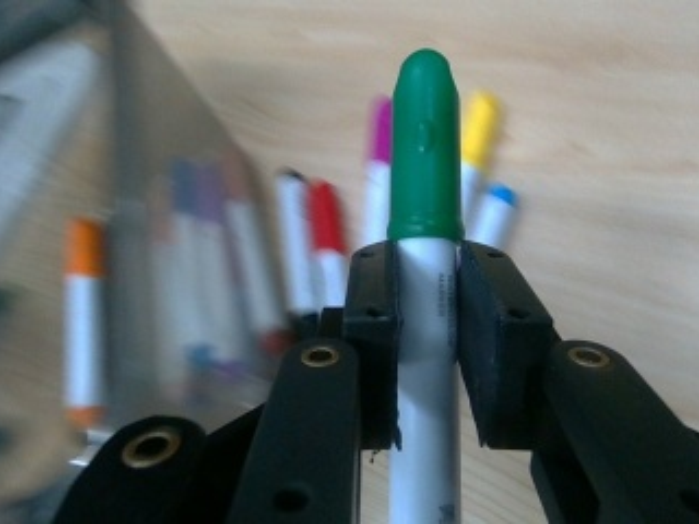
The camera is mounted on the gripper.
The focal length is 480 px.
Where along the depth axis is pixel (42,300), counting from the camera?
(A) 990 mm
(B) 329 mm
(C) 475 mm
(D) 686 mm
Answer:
B
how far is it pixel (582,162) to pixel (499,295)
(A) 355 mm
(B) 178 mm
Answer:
B
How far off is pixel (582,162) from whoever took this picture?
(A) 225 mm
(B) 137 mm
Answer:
A
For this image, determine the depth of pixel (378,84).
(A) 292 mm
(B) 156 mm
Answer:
A
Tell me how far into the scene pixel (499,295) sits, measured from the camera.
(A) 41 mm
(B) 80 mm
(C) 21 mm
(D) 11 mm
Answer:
B
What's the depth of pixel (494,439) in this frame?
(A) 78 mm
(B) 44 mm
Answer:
A
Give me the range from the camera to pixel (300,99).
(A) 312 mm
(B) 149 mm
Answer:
A
